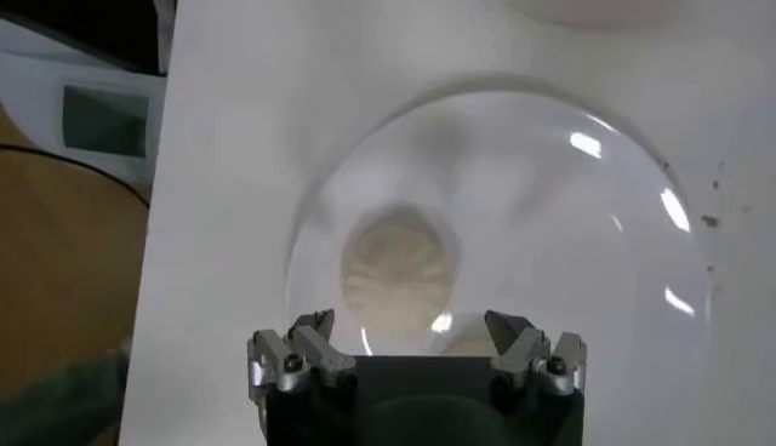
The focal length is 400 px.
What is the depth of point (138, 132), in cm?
81.9
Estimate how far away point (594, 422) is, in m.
0.32
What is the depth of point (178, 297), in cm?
31.2
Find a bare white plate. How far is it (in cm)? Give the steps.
Position in the image: (546, 196)
Edge pixels: (327, 178), (705, 322)
Size in the image = sqrt((705 - 327)**2 + (322 - 178)**2) = 404 px
True size ~ 31.0 cm
Depth = focal length * true size / size in the image = 400 * 31.0 / 404 = 30.7 cm
